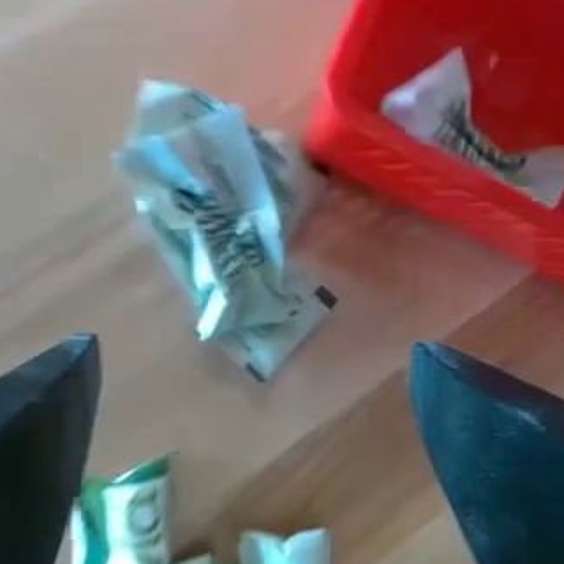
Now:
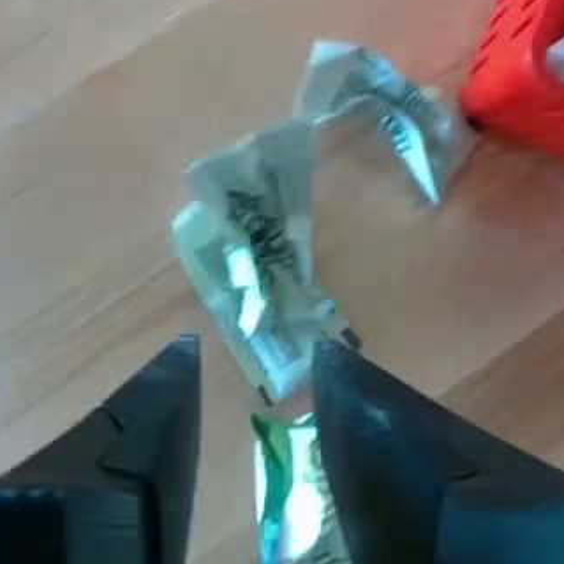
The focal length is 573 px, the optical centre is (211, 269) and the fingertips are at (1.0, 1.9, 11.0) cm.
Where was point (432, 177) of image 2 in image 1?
[280, 221]
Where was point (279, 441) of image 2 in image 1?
[93, 501]
